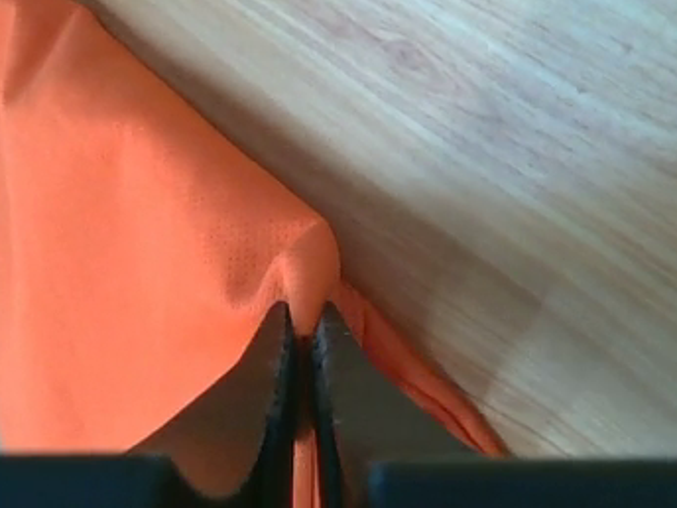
camera to the spot at (469, 121) distance pls
Use inches. Leave out the unit.
5.6

Depth to the spot at (461, 455), please. Use inches. Leave out the unit.
3.1

Find the depth of the spot at (451, 186). Use inches. Leave out the unit.
5.9

quick q: the spot at (571, 125) under 10 in from the cam?
yes

What depth would a depth sensor at the camera report for the spot at (124, 432)? Use inches. Leave out the unit.
8.9

Which one is less deep in the scene, the spot at (18, 363) or the spot at (542, 284)?
spot at (542, 284)

Find the real distance, not the image one, between the spot at (542, 284) and the spot at (451, 186). Use inches. Leave out the unit.
1.0

How far is the spot at (571, 125) located from the spot at (124, 432)? Use inches. Leave out the unit.
6.3

